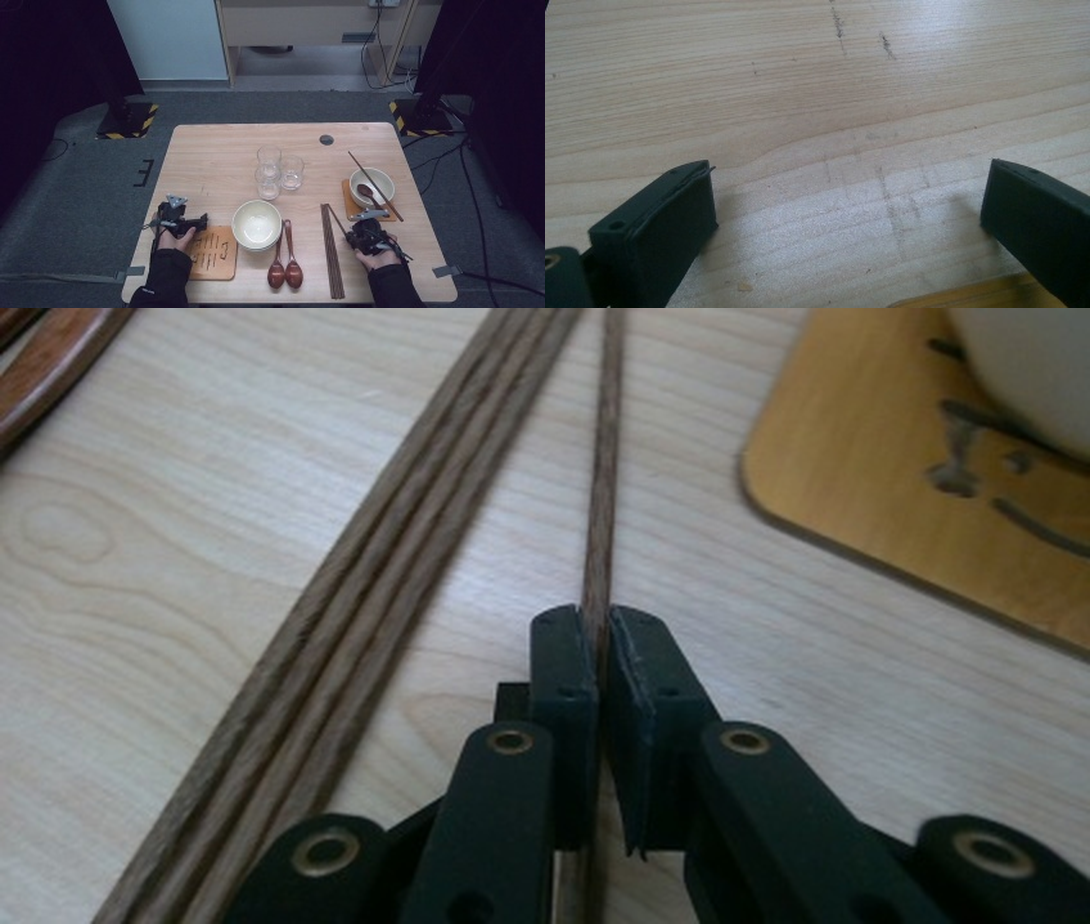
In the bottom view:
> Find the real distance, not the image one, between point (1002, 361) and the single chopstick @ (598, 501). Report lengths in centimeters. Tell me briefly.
Just about 8.0 centimeters.
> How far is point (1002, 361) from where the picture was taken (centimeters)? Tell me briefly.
10.3 centimeters from the camera.
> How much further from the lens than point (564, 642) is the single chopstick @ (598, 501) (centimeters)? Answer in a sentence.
It's 4.0 centimeters deeper.
